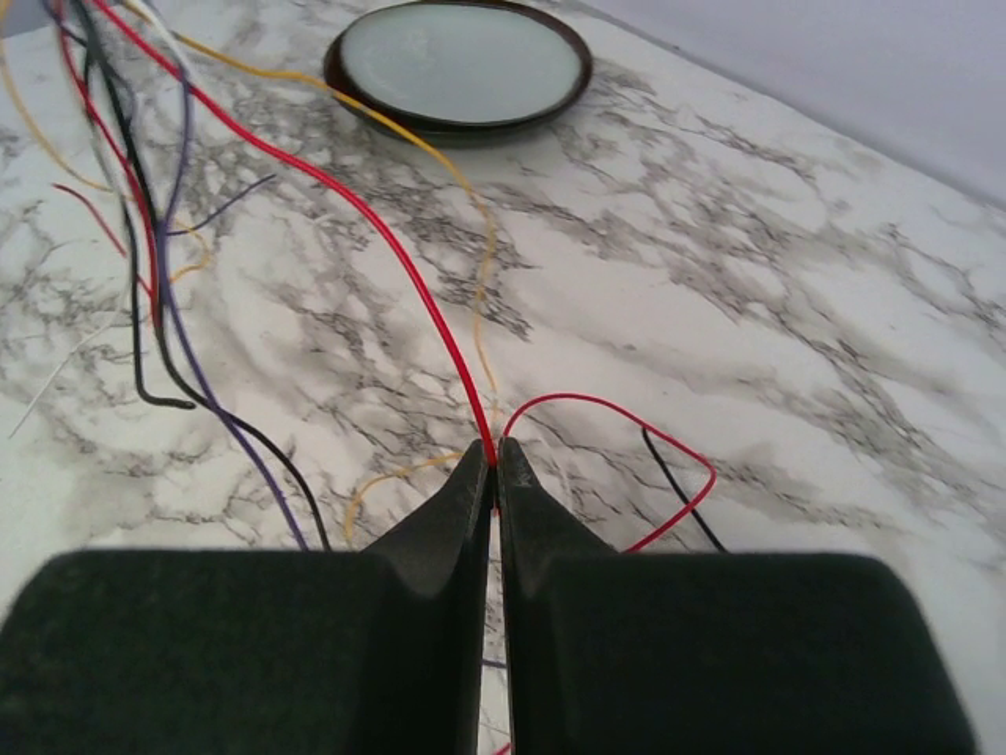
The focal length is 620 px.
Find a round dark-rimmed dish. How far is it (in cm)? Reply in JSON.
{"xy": [451, 132], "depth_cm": 41.2}
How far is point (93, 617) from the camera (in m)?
0.031
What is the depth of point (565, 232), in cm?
39.2
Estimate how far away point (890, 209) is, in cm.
41.2
